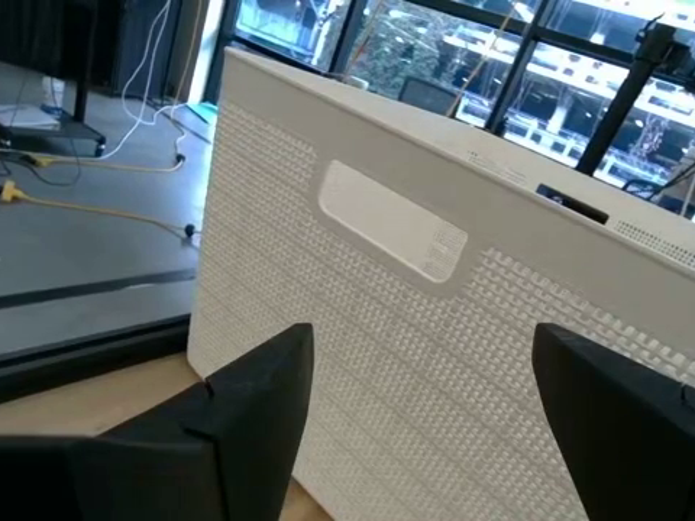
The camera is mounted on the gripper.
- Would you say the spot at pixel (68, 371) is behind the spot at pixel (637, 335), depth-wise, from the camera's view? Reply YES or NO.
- YES.
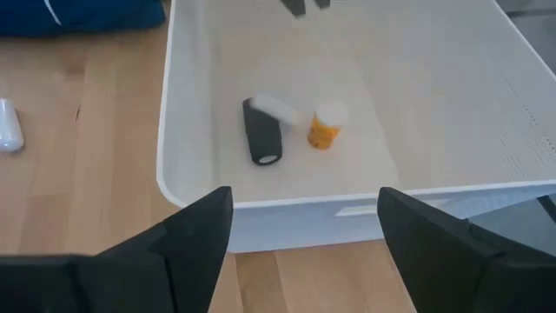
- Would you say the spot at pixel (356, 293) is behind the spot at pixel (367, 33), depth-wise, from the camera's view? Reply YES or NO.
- NO.
